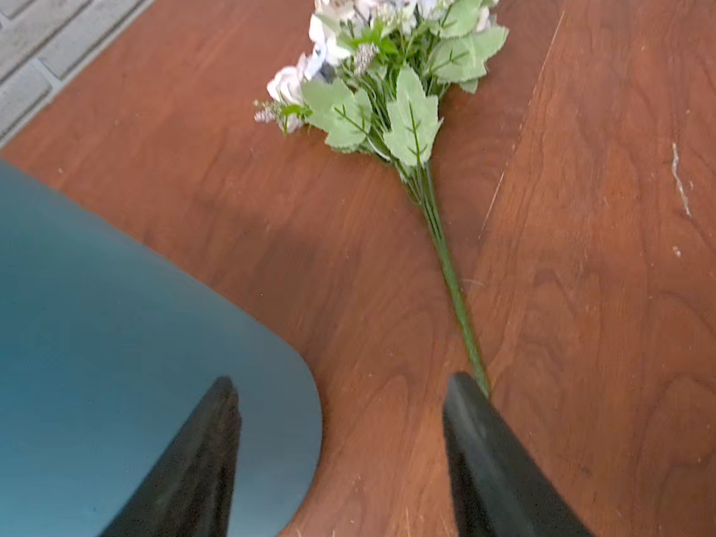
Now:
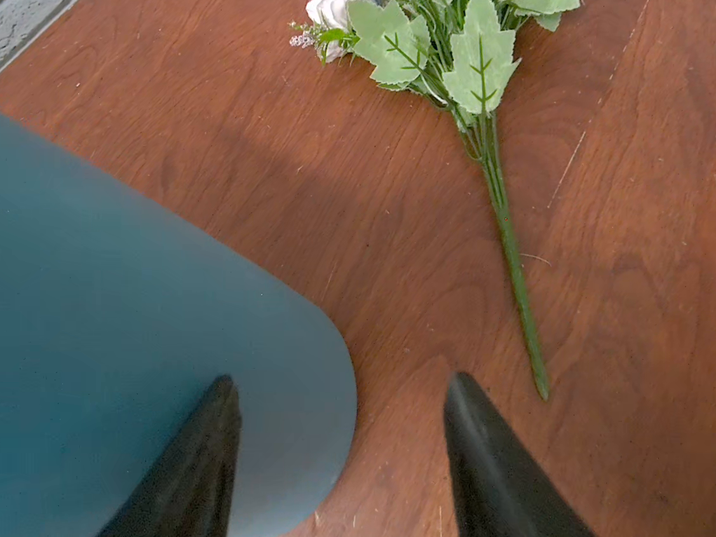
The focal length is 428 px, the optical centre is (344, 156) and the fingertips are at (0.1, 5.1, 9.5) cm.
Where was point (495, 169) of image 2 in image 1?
[433, 210]
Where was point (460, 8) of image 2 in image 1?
[392, 81]
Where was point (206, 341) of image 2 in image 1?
[203, 364]
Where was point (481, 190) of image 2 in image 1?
[424, 229]
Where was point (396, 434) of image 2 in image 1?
[365, 450]
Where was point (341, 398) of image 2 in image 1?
[309, 426]
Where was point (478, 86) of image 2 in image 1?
[412, 142]
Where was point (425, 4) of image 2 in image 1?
[365, 79]
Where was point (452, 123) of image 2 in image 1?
[396, 175]
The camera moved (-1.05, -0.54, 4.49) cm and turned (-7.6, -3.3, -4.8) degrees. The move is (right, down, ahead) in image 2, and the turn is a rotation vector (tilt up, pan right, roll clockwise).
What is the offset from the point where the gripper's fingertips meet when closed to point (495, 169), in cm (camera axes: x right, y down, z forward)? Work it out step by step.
In image 1: (433, 210)
Lens distortion: small
Corrected for the turn = (433, 210) rotated by (7.6, 3.3, 4.8) degrees = (456, 162)
Disparity in x = 456 - 495 = -39 px
Pixels from centre = 456 - 344 = 112 px
Depth = (focal length × move right - pixels from centre × move ahead) / disparity = (428 × (-1.05) - 112 × 4.49) / (-39) = (-449.4 - 502.88) / (-39) = -952.28 / (-39) = 24.4 cm
Right of the camera = (x - centre x) × depth / focal length = (495 - 344) × 24.4 / 428 = 8.6 cm
Down from the camera = (y - centre y) × depth / focal length = (169 - 156) × 24.4 / 428 = 0.7 cm
Offset = (right, down, depth) - fingertips = (8.6, 0.7, 24.4) - (0.1, 5.1, 9.5) = (8.5, -4.4, 14.9) cm
Between the fingers? no
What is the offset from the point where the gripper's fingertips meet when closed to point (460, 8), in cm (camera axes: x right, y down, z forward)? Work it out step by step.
In image 1: (392, 81)
Lens distortion: small
Corrected for the turn = (392, 81) rotated by (7.6, 3.3, 4.8) degrees = (428, 25)
Disparity in x = 428 - 460 = -32 px
Pixels from centre = 428 - 344 = 84 px
Depth = (focal length × move right - pixels from centre × move ahead) / disparity = (428 × (-1.05) - 84 × 4.49) / (-32) = (-449.4 - 377.16) / (-32) = -826.56 / (-32) = 25.8 cm
Right of the camera ≈ 7.0 cm
Down from the camera ≈ -8.3 cm
Offset = (right, down, depth) - fingertips = (7.0, -8.3, 25.8) - (0.1, 5.1, 9.5) = (6.9, -13.4, 16.3) cm
Between the fingers? no
